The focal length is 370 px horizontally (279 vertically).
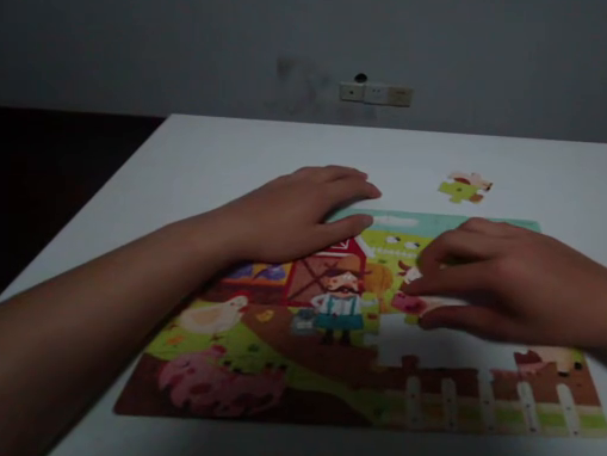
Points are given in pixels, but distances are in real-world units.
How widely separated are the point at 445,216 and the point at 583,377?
0.664ft

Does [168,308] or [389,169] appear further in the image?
[389,169]

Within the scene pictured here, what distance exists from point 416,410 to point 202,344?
6.18 inches

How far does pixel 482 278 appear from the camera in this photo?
0.731 feet

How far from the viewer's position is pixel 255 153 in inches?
16.54

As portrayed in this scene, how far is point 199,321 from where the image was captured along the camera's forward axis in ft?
0.980

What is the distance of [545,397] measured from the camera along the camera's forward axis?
223 millimetres

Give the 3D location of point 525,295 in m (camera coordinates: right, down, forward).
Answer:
(0.137, 0.055, 0.205)

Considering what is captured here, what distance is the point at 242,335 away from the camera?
0.286 meters

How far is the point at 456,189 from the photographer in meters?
0.370

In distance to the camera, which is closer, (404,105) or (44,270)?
(44,270)

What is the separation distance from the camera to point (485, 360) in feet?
0.808

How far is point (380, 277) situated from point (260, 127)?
29.1 cm

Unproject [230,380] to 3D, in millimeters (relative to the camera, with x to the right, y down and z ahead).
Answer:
(-44, 132, 264)

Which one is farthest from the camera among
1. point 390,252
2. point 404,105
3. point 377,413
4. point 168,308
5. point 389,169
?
point 404,105

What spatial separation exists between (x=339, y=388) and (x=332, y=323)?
5.6 cm

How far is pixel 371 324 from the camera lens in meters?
0.278

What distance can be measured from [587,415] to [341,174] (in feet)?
1.006

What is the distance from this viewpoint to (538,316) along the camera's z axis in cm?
20.4

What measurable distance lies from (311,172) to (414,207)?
0.366 ft

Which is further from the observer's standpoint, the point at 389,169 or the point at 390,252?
the point at 389,169

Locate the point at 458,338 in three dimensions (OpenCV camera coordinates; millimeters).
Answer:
(116, 108, 260)

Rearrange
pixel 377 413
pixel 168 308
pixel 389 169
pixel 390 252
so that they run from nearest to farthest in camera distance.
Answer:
1. pixel 377 413
2. pixel 168 308
3. pixel 390 252
4. pixel 389 169
